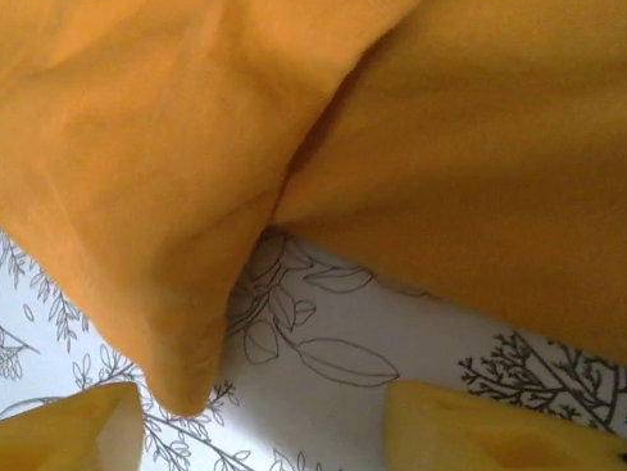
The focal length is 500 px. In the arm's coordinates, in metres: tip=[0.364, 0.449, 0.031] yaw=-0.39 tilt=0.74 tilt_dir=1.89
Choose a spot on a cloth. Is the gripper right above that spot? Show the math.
Cloth: at (171, 81)
Spot straight below the gripper: (293, 389)
Offset right in the image ≈ -0.008 m
Offset up in the image ≈ 0.058 m
Image right, in the arm's axes = (cos(yaw), sin(yaw)) = (cos(-0.39), sin(-0.39)) = (0.925, -0.380)
Image up, in the arm's axes = (-sin(yaw), cos(yaw)) = (0.380, 0.925)
Move = offset right × image right + offset up × image up = -0.008 × (0.925, -0.380) + 0.058 × (0.380, 0.925) = (0.015, 0.057) m
Goal = tip + move = (0.364, 0.449) + (0.015, 0.057) = (0.379, 0.506) m
Distance to move = √(0.015² + 0.057²) = 0.059 m
Lined up (within 0.02 m)? 0.059 ≥ 0.02, so no
